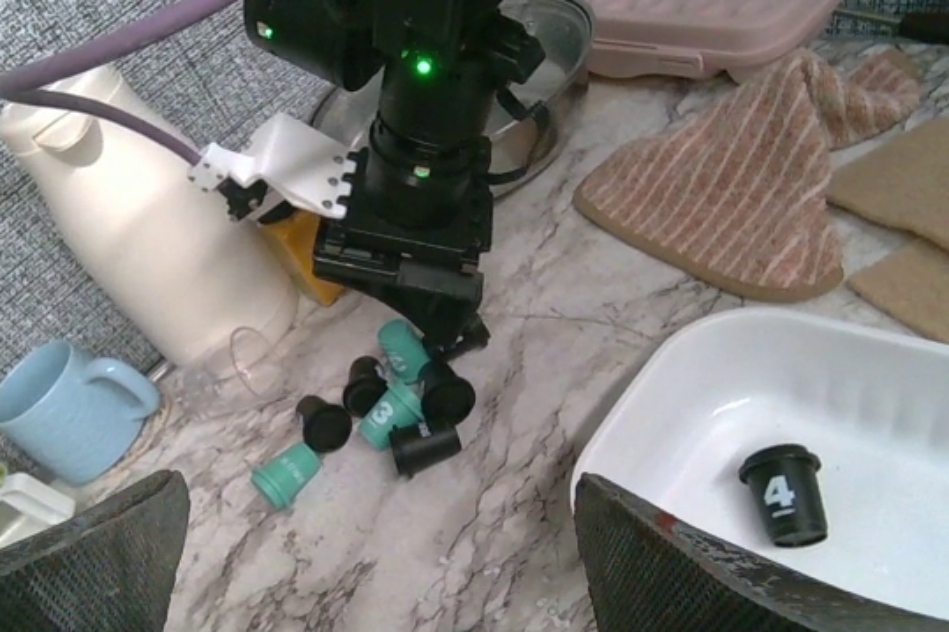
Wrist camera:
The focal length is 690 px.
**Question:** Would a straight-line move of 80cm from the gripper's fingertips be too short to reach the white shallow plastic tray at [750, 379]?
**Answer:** no

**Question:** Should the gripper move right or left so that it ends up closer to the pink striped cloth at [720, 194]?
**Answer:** right

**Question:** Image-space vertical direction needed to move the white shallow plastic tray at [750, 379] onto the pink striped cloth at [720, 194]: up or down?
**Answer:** up

